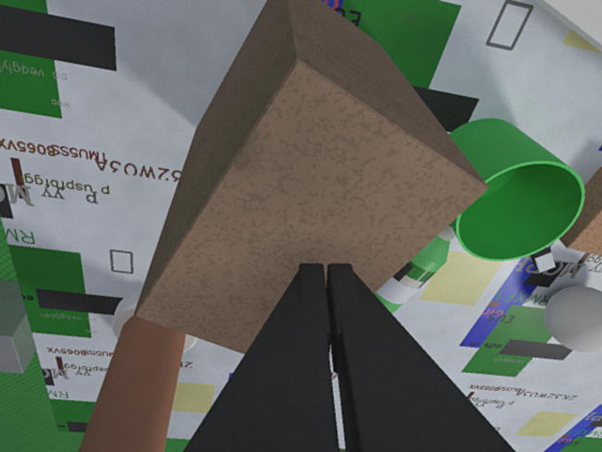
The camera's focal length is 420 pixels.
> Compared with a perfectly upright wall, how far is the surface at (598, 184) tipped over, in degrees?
0 degrees
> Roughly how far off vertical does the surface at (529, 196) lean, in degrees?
3 degrees
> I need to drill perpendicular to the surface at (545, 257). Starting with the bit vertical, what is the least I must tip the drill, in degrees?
0 degrees
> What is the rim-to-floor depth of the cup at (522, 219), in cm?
7 centimetres
